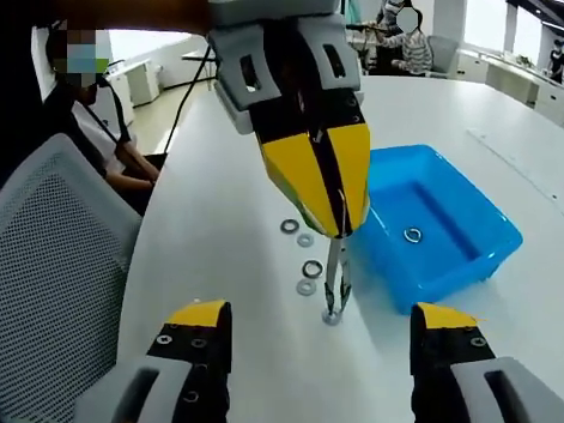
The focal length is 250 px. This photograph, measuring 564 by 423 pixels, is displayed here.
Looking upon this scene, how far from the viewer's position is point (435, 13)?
2.473 m

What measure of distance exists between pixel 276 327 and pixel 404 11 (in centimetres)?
250.9

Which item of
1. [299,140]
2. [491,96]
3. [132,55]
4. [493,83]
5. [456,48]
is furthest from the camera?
[132,55]

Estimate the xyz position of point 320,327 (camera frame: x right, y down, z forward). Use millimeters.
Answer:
(26, 89, 177)

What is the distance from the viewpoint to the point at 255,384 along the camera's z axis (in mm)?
148

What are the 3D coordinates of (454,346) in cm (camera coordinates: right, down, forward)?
(5.5, 4.8, 6.1)

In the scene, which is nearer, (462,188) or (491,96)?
(462,188)

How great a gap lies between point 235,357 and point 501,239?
0.243 metres

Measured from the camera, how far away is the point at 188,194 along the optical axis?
1.038 ft

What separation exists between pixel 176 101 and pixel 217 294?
3.814 meters

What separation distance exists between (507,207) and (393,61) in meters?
2.289

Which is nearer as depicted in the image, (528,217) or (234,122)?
(234,122)

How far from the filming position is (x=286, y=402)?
0.136 meters

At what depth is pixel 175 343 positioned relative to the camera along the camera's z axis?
0.076 metres

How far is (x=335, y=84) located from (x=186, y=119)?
20.33 inches

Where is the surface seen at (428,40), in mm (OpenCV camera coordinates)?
(1238, -1521, 1579)

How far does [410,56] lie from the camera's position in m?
1.685

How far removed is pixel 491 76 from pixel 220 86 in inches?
130.46

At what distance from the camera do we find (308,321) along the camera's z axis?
0.181 metres

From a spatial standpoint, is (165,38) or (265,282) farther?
(165,38)

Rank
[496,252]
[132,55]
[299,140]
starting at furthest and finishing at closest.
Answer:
[132,55], [496,252], [299,140]

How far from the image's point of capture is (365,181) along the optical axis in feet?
0.350

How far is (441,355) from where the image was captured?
0.060 meters
